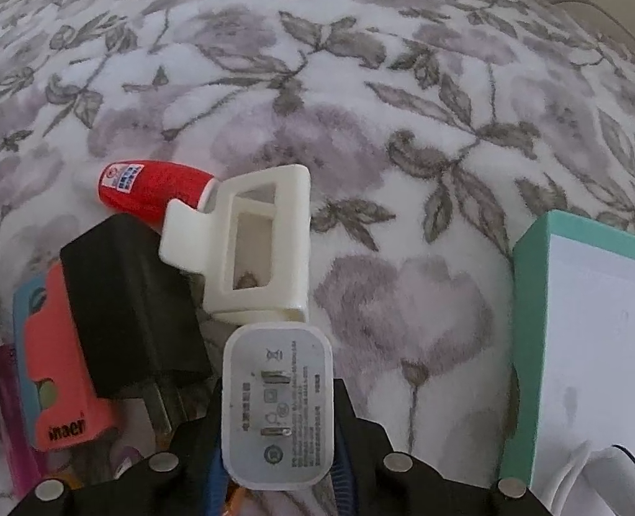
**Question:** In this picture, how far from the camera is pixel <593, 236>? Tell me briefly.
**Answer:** The distance from the camera to pixel <593, 236> is 12.7 cm.

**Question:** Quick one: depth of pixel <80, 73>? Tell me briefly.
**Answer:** Relative to the camera, pixel <80, 73> sits at a depth of 19.0 cm.

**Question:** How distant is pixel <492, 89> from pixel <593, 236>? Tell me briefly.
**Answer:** The actual distance between pixel <593, 236> and pixel <492, 89> is close to 11.0 cm.

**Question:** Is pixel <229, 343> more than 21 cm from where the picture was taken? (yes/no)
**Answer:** no

